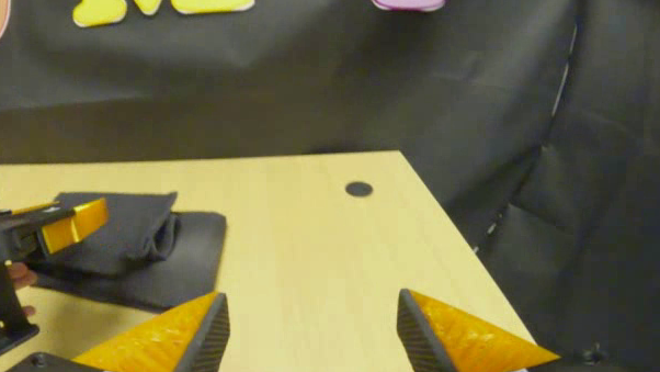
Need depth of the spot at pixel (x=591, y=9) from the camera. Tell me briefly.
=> Looks like 0.608 metres.
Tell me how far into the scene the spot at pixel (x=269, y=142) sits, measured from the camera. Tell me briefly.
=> 0.779 metres.
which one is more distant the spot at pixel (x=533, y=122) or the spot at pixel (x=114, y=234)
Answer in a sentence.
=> It would be the spot at pixel (x=533, y=122).
